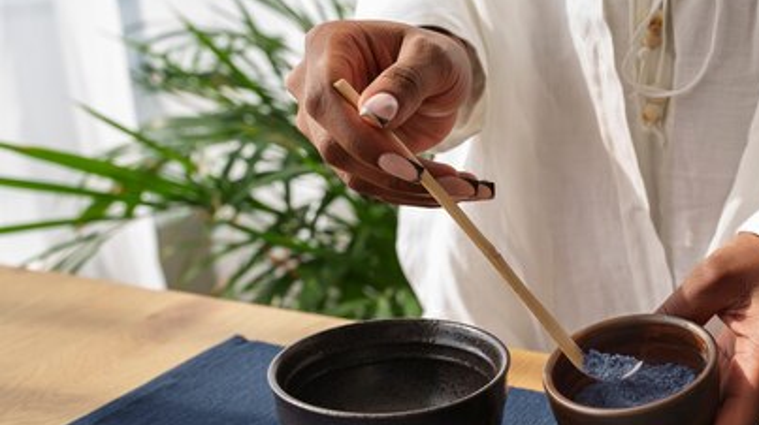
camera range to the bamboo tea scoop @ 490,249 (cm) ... 78.9
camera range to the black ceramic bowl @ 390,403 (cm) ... 80.5
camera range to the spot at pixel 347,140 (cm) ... 80.2
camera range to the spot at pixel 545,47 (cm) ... 100.6
